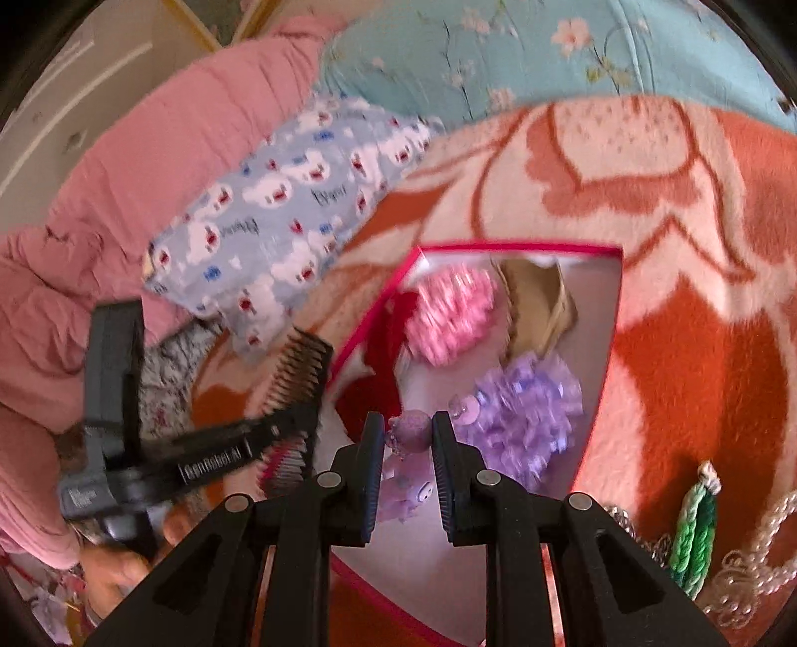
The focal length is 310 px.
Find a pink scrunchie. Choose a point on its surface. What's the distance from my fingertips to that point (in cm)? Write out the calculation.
Where the fingertips would meet: at (406, 426), depth ≈ 12.9 cm
Pink scrunchie: at (449, 320), depth ≈ 23.5 cm
Forward = object depth - fingertip depth = 23.5 - 12.9 = 10.6 cm
Right of the fingertips ≈ 3.4 cm
Down from the fingertips ≈ -5.3 cm
Total distance = sqrt(forward^2 + right^2 + down^2) = sqrt(10.6^2 + 3.4^2 + (-5.3)^2) = 12.3 cm
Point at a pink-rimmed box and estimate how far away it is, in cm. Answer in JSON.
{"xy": [427, 583], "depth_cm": 13.5}
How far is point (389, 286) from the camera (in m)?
0.305
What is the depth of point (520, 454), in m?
0.147
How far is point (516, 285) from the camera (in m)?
0.217
